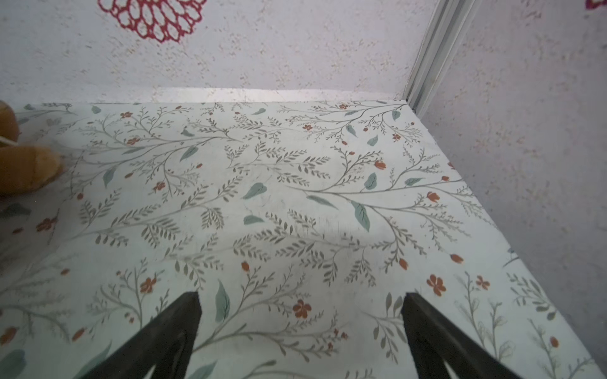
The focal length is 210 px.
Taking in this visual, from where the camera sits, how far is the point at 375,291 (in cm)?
19.6

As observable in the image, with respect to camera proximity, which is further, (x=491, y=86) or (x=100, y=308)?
(x=491, y=86)

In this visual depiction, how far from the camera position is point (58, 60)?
13.93 inches

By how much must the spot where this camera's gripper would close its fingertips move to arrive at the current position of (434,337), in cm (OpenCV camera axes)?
(4.7, 0.0, -2.0)

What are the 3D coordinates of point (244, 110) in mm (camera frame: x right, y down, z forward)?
(-99, -125, 374)

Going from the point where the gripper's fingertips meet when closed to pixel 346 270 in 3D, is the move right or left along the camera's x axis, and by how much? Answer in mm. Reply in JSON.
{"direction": "right", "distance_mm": 44}

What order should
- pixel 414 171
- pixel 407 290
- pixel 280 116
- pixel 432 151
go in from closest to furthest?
pixel 407 290 < pixel 414 171 < pixel 432 151 < pixel 280 116

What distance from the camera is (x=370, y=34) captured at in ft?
1.214

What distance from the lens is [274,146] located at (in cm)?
31.6

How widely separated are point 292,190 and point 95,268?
205 mm

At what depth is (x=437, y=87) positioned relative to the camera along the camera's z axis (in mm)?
395

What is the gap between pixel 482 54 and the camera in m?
0.308

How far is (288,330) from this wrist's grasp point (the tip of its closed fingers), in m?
0.100

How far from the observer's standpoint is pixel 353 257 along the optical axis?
21.5cm

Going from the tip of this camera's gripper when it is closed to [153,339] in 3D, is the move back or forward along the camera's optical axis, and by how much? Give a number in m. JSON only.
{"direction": "back", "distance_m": 0.026}

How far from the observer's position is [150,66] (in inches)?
14.76

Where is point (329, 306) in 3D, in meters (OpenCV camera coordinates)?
(0.026, 0.099, 0.187)

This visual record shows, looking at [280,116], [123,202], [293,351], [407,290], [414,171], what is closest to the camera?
[293,351]

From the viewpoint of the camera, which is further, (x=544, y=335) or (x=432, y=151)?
(x=432, y=151)

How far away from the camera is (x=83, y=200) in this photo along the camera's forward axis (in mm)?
246

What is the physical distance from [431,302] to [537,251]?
0.572 feet

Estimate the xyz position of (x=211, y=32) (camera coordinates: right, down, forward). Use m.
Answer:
(-0.147, -0.237, 0.350)

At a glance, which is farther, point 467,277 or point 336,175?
point 336,175

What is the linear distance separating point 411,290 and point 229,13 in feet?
1.408

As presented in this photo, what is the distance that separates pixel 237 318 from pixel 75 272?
0.159m

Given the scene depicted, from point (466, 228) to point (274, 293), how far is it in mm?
220

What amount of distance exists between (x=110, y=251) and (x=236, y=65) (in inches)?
12.89
